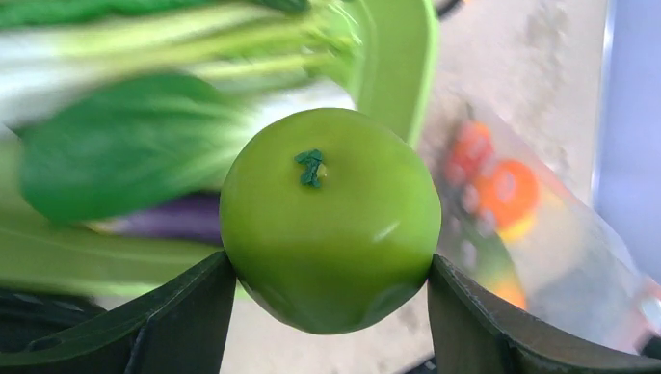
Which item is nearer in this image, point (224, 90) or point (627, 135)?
point (224, 90)

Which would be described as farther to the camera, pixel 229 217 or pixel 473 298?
pixel 229 217

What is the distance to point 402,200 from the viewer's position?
11.8cm

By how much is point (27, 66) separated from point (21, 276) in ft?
0.40

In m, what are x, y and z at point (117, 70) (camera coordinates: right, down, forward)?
(-0.141, -0.077, 0.281)

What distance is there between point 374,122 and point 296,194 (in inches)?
1.45

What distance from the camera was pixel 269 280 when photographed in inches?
4.77

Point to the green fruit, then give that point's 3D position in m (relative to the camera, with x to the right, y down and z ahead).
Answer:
[330, 218], at (0.000, 0.009, 0.114)

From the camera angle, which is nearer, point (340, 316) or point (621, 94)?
point (340, 316)

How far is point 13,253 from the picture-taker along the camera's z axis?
252 mm

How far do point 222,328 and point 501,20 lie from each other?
1.608ft

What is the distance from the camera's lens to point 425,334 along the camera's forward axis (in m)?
0.55

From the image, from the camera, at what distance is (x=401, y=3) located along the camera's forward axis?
0.35 meters

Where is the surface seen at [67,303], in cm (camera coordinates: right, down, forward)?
(-14.7, 6.5, 23.9)

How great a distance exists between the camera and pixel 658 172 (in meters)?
0.63

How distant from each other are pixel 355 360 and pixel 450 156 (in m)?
0.27

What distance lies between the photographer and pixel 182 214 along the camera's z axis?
318 mm

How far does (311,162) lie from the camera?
0.388 feet
